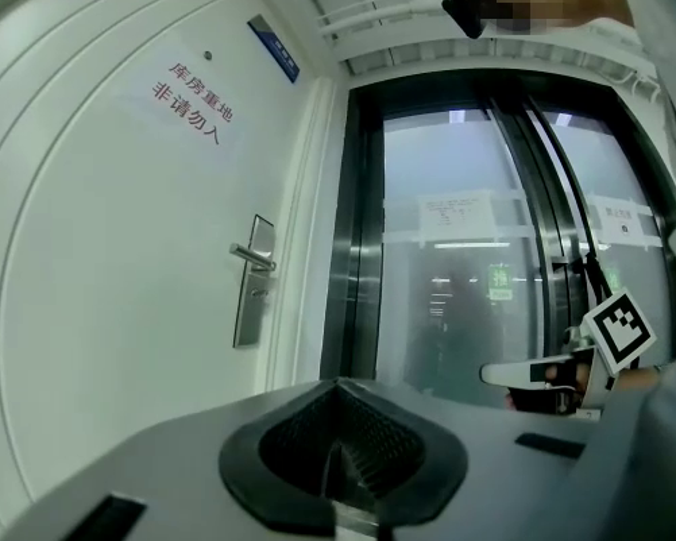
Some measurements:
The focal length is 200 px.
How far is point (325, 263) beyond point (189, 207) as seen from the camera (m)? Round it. 0.44
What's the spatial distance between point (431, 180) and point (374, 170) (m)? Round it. 0.29
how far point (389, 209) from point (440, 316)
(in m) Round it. 0.52
